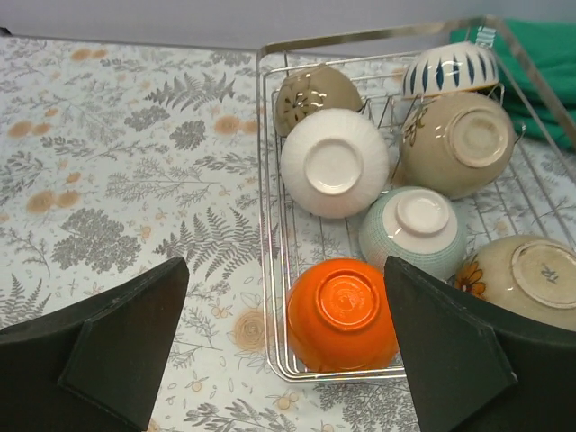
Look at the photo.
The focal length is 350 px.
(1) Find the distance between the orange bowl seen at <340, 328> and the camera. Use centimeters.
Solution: 28.6 cm
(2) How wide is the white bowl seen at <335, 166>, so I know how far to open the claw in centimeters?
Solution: 10.7 cm
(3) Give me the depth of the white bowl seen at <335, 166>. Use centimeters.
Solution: 33.1 cm
